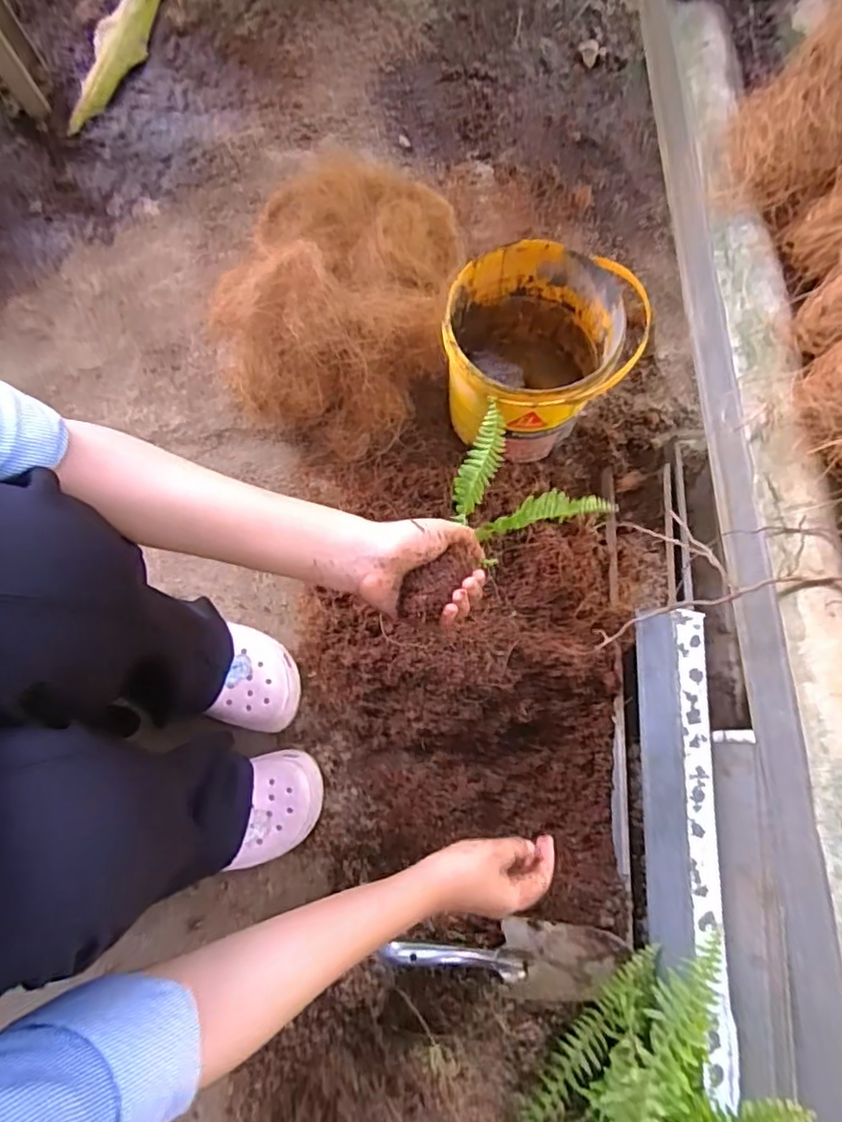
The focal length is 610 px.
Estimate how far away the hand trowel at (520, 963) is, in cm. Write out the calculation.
Edges: (381, 948), (608, 978)
True size ≈ 22.9 cm
Apparent size = √((608 - 381)² + (978 - 948)²) = 229 px
Distance from the camera = focal length · true size / apparent size = 610 · 22.9 / 229 = 61.0 cm
